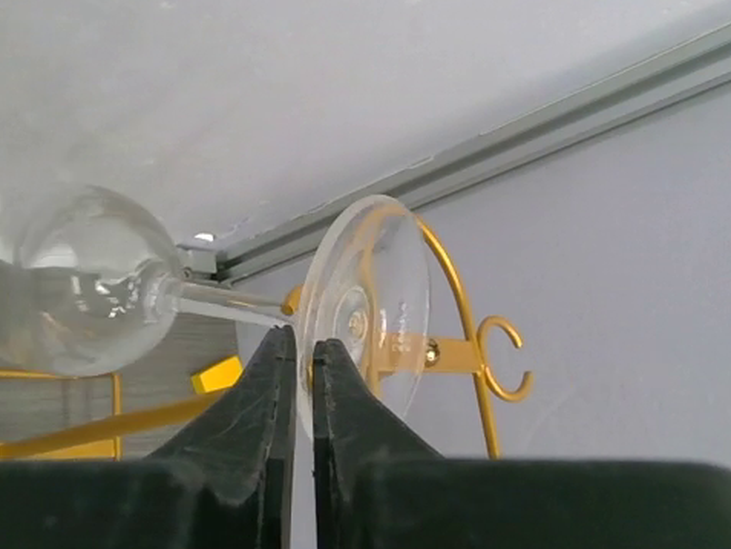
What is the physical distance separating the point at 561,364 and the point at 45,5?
0.392m

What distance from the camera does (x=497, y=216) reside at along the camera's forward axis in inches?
20.55

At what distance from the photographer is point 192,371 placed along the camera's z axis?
56.4 centimetres

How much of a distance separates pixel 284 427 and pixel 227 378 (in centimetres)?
50.4

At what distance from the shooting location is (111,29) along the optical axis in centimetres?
30.1

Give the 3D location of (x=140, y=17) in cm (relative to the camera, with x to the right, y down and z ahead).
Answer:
(-10.5, -11.9, 29.8)

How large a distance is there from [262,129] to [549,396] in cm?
27.6

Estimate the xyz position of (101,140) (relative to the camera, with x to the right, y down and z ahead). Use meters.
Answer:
(-0.162, -0.082, 0.395)

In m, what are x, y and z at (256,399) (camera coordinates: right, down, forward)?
(-0.016, 0.019, 0.098)

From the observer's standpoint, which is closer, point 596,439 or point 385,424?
point 385,424

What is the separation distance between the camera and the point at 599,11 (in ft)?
1.231

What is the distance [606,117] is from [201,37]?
280 millimetres

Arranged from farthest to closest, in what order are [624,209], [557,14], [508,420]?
[508,420] → [624,209] → [557,14]

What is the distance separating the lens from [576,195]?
1.604 ft

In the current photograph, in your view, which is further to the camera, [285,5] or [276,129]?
[276,129]

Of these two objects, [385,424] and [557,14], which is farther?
[557,14]

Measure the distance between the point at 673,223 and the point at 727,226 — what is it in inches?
1.22

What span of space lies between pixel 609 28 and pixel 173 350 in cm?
40.3

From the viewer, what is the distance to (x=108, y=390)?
49.1 centimetres

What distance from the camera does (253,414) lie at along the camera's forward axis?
91mm

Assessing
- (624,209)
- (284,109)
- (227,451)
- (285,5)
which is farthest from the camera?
(624,209)

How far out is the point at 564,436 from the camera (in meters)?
0.480

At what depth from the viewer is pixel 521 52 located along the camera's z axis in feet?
1.315
